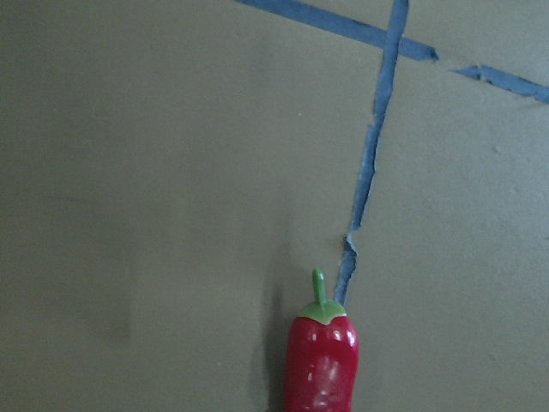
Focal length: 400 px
Question: What's the distance from my viewpoint to the spot at pixel (204,75) (centimetres)? No need to be exact.
Answer: 19

Question: i need the depth for the spot at pixel (222,39)
Give it in centimetres. No need to be exact.
Answer: 19

Question: Could you check which is nearer to the camera, the chili at (322,364) or the spot at pixel (280,172)?
Answer: chili at (322,364)

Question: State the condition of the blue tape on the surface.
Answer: Torn and broken in places

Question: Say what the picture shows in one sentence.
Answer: The picture shows a shiny red pepper with a green stem on a dull brownish-grey surface marked with strips of blue tape.

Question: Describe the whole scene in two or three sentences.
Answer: A glossy red pepper-shaped object with a green cap and stem lies on a plain brownish-grey surface, partly cut off by the bottom edge of the photo. Strips of torn blue tape cross each other near the top, and one strip runs down toward the stem. The lighting is dim, and a soft shadow falls to the left of the red object.

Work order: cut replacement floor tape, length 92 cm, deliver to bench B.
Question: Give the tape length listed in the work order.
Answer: 92 cm

